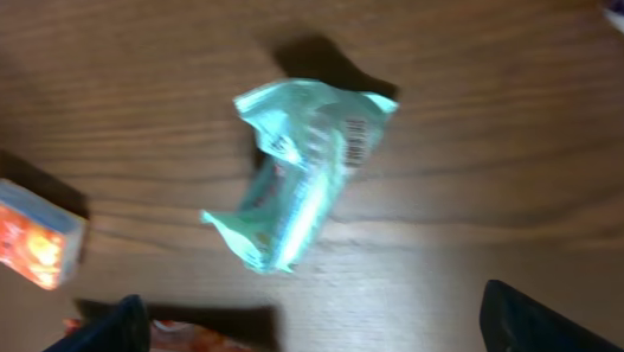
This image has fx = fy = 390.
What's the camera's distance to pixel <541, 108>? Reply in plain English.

Seen from the camera, pixel <541, 108> lies at a depth of 19.5 cm.

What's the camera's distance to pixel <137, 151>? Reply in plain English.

Seen from the camera, pixel <137, 151> lies at a depth of 25.0 cm.

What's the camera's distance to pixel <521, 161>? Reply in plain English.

Seen from the camera, pixel <521, 161> lies at a depth of 20.5 cm.

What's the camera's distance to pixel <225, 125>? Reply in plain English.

Seen from the camera, pixel <225, 125> lies at a depth of 23.2 cm.

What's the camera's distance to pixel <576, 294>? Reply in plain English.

Seen from the camera, pixel <576, 294> lies at a depth of 22.3 cm.

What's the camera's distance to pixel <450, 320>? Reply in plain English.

Seen from the camera, pixel <450, 320> lies at a depth of 24.5 cm.

